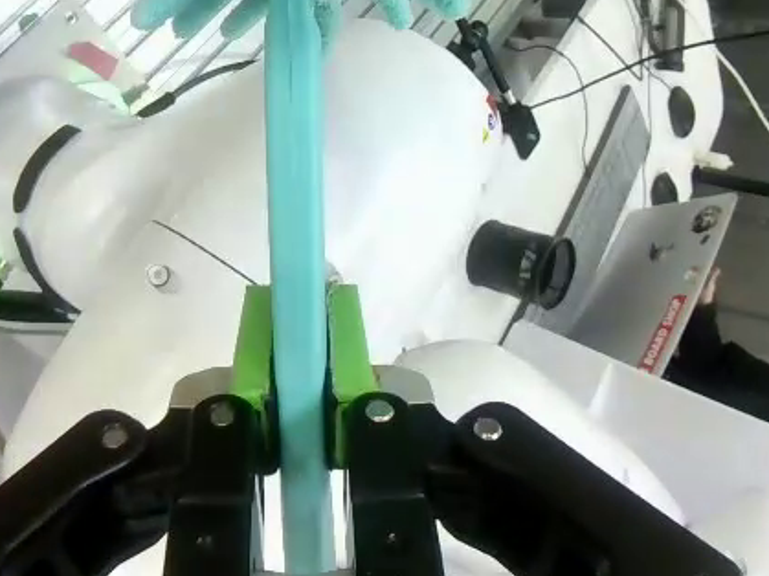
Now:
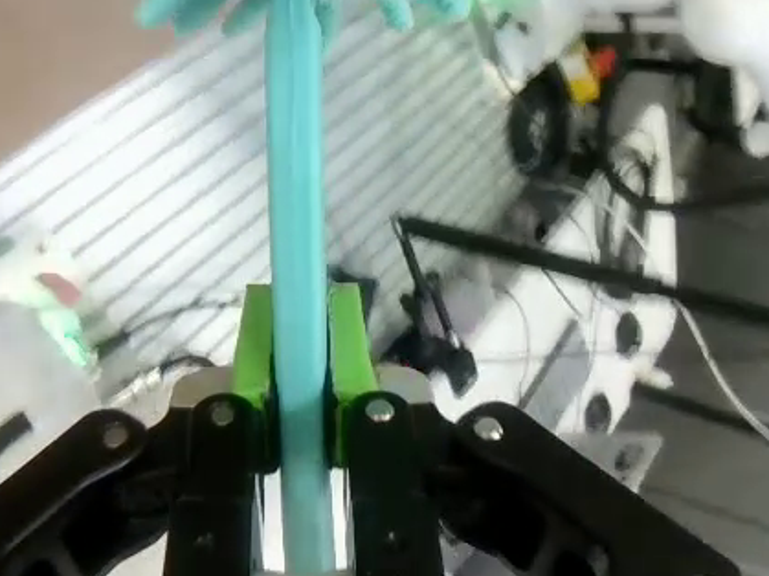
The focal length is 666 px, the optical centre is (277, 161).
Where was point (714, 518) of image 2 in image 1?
out of view
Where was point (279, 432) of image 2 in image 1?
on the gripper
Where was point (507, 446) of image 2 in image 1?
on the gripper
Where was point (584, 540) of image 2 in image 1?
on the gripper
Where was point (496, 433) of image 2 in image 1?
on the gripper
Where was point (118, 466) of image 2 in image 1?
on the gripper
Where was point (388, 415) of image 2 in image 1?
on the gripper
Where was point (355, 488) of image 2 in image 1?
on the gripper
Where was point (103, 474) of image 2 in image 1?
on the gripper
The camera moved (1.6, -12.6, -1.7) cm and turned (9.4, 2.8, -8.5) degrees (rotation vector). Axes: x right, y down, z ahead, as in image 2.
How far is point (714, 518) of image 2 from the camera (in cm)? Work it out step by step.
In image 1: out of view, so can't triangulate
Depth: about 156.4 cm
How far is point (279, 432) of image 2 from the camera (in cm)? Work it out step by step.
In image 1: it moves with the camera, so can't triangulate
Depth: about 11.5 cm
